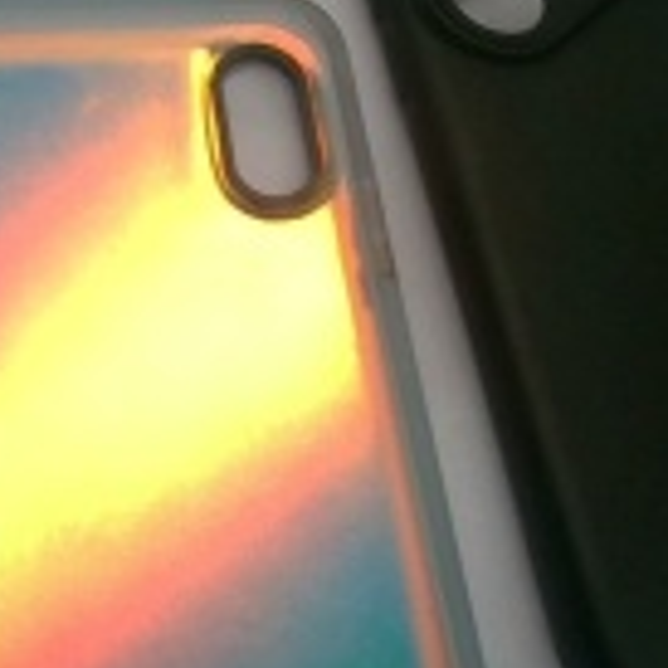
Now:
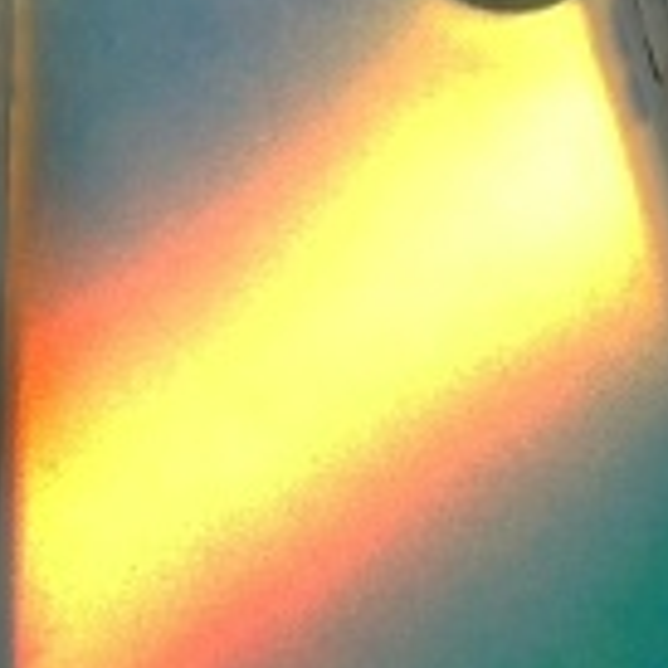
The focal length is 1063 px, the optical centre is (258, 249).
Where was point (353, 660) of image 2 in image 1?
out of view
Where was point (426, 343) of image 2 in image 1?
out of view
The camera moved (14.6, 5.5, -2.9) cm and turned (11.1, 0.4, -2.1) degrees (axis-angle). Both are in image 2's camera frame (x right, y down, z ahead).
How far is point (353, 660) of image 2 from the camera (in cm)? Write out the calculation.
Same point in image 1: out of view, so can't triangulate
Estimated depth ≈ 8.3 cm
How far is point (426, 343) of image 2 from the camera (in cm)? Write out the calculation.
Same point in image 1: out of view, so can't triangulate
Estimated depth ≈ 9.1 cm
